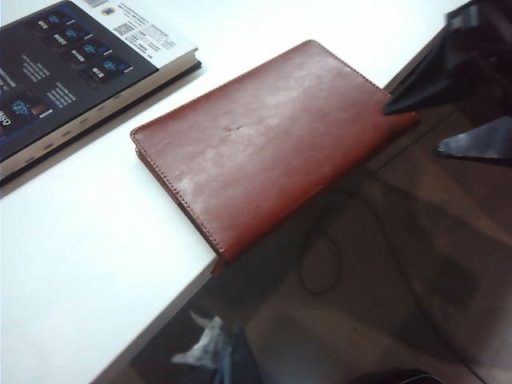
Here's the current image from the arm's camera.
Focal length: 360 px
### In the approach direction, what's the distance between the fingertips and the thin dark red leather-like book at pixel (242,154)?
[A] 217 millimeters [B] 120 millimeters [C] 394 millimeters [D] 66 millimeters
A

